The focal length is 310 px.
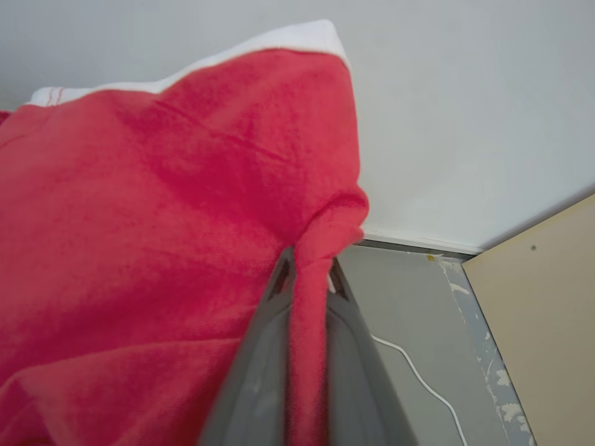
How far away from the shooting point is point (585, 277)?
57.7 centimetres

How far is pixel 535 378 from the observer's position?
610 mm

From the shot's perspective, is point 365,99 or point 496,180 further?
point 496,180

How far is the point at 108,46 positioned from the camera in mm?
320

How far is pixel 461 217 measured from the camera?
62.9 cm

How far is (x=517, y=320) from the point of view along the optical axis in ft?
2.225

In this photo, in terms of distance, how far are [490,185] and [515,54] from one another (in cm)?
25.3

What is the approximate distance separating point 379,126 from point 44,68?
385 mm

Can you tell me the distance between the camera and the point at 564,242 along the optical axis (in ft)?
2.054

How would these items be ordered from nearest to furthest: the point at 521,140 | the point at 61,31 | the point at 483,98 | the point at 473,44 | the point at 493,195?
1. the point at 61,31
2. the point at 473,44
3. the point at 483,98
4. the point at 521,140
5. the point at 493,195

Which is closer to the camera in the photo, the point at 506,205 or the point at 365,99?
the point at 365,99

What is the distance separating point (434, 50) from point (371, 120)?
0.347 ft

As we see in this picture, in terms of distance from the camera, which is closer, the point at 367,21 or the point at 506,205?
the point at 367,21

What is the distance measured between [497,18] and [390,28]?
122 mm

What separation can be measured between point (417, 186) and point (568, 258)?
41.5cm

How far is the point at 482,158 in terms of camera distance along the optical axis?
497 mm

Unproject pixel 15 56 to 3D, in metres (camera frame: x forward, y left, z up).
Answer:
(0.314, 0.278, 0.165)

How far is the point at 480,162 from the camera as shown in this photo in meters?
0.504

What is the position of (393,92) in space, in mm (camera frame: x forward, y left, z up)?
(390, -121, 165)

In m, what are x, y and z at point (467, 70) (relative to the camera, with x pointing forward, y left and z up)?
(0.378, -0.212, 0.191)

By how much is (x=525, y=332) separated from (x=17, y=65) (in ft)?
3.205

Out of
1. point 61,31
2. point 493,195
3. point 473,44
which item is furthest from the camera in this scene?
point 493,195

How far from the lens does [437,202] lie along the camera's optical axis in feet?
1.894
